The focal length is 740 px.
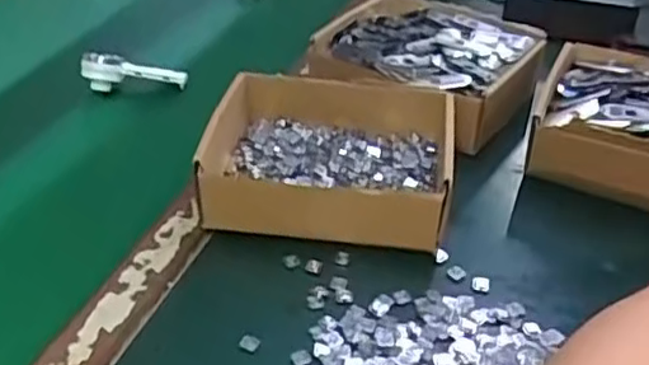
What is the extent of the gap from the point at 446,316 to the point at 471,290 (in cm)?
3.0

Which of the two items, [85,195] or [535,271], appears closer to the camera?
[535,271]

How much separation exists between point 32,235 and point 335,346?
1.566 ft

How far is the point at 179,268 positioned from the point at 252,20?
455 millimetres

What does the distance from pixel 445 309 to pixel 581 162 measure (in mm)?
164

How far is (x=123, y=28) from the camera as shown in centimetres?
104.5

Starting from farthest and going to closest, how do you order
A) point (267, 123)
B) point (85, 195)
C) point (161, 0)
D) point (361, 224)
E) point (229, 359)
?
point (161, 0) → point (85, 195) → point (267, 123) → point (361, 224) → point (229, 359)

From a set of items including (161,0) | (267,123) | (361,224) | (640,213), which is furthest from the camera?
(161,0)

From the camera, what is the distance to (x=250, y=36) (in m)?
0.880

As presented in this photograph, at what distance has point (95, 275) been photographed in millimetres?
806

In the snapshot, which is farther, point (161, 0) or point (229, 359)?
point (161, 0)

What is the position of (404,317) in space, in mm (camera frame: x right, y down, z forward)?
(48, 81, 445)

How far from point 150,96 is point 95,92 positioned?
2.01 inches

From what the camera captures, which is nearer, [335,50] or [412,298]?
[412,298]

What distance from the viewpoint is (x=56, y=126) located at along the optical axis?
0.713 meters

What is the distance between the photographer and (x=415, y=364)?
1.353 feet

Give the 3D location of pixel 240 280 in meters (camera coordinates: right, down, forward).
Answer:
(-0.053, 0.062, 0.468)

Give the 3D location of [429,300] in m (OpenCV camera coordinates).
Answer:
(0.065, 0.072, 0.454)

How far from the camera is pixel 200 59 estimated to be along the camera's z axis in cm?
91.2

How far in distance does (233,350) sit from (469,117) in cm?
25.9

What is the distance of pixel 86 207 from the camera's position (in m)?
0.763

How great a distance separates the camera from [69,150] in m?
0.725

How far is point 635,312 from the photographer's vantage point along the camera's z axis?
0.342 meters
